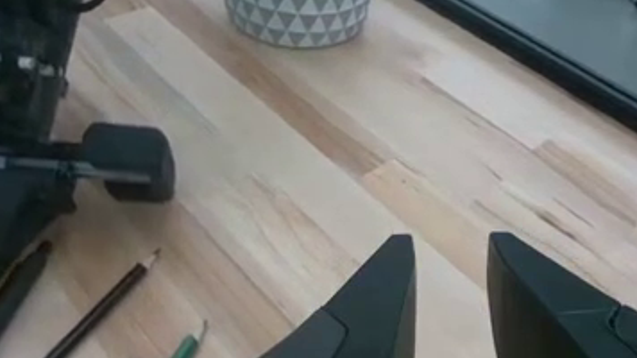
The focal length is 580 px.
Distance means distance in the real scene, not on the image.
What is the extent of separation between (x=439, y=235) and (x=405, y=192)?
1.61 inches

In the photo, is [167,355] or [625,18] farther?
[625,18]

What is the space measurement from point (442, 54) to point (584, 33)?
2.188 metres

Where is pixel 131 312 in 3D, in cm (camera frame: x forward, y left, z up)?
(31.5, 9.4, -6.8)

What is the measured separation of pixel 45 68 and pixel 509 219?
284mm

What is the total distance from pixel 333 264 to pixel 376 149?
0.109 metres

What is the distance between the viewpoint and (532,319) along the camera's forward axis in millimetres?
82

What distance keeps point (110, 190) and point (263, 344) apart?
4.99 inches

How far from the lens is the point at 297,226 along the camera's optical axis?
1.188ft

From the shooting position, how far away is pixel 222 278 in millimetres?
332

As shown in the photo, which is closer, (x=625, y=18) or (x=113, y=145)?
(x=113, y=145)

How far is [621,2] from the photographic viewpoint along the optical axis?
2.632 meters

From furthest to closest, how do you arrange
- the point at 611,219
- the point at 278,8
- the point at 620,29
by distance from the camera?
the point at 620,29 → the point at 278,8 → the point at 611,219

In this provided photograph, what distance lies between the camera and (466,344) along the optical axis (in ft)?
1.012

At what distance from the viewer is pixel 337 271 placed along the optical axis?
0.339 m

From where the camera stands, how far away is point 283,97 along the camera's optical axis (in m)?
0.454

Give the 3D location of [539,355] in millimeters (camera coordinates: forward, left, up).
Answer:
(81, -32, -25)

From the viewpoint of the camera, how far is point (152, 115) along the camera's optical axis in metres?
0.427

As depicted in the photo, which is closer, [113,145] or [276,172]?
[113,145]

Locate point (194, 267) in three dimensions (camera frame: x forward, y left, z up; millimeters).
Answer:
(337, 68, -49)

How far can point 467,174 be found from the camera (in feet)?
1.331

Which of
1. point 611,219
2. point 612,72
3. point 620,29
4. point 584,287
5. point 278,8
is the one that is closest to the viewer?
point 584,287

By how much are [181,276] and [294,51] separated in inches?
9.52
